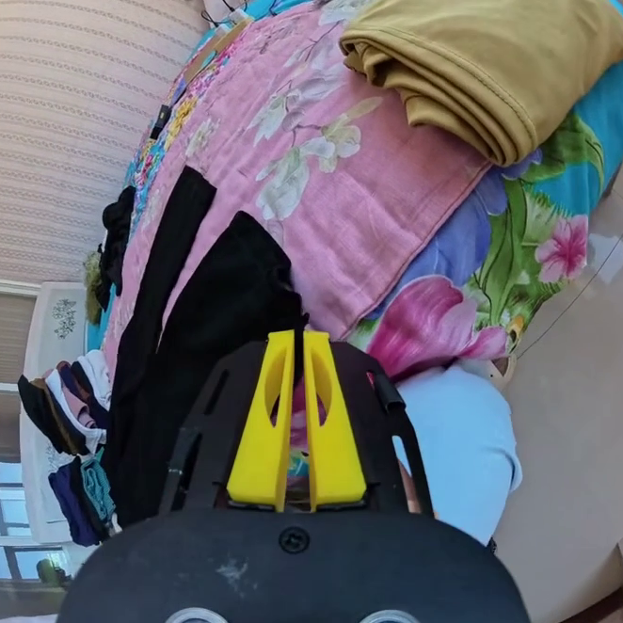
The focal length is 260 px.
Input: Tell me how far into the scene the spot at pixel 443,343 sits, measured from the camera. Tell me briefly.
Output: Looking through the camera, the spot at pixel 443,343 is about 17.4 centimeters away.
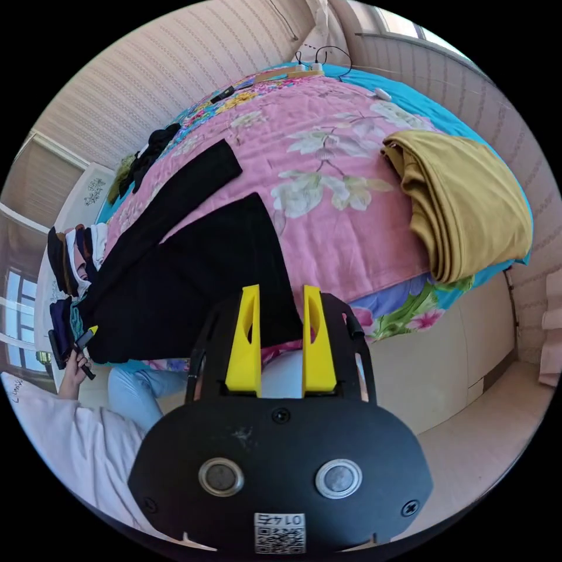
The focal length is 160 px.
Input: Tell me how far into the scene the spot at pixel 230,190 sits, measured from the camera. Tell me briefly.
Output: Looking through the camera, the spot at pixel 230,190 is about 24.7 centimeters away.
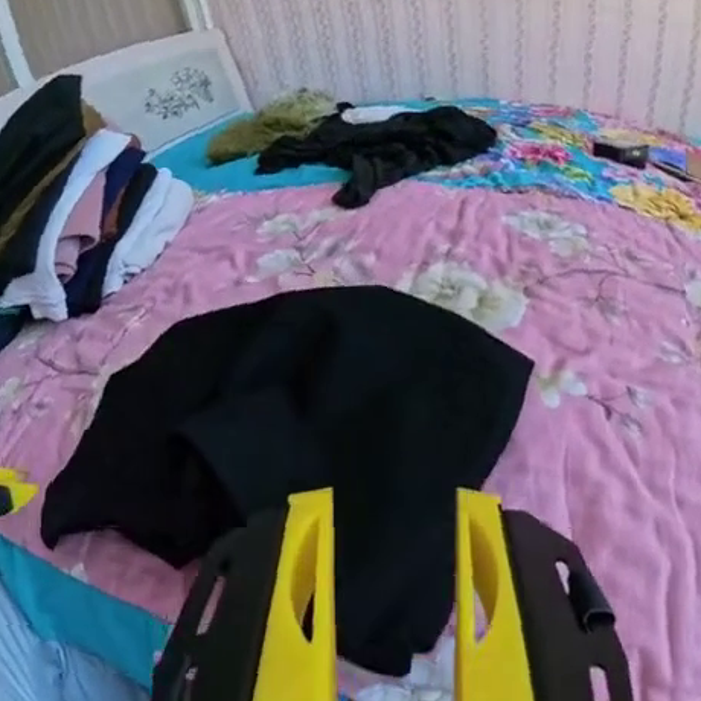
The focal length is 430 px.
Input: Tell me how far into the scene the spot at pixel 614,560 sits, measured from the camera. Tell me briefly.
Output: Looking through the camera, the spot at pixel 614,560 is about 23.2 centimeters away.
